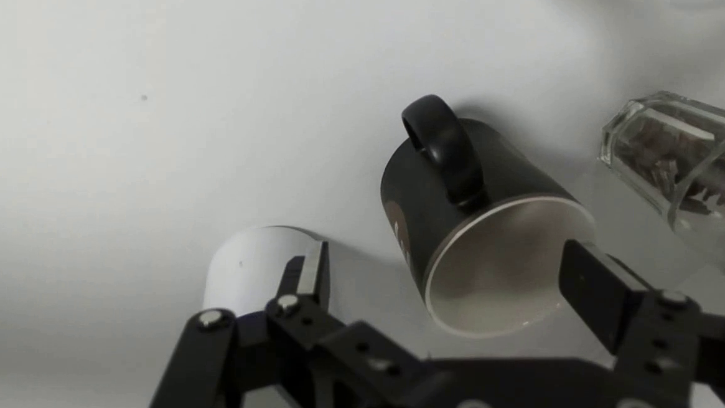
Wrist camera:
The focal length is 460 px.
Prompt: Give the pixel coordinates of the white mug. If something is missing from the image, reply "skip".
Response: (x=247, y=271)

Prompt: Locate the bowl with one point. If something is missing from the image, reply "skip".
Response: skip

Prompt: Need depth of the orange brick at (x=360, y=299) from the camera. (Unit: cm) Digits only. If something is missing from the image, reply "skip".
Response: skip

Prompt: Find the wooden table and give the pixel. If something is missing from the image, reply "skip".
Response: skip

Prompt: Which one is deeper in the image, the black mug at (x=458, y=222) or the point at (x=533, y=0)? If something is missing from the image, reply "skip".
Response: point at (x=533, y=0)

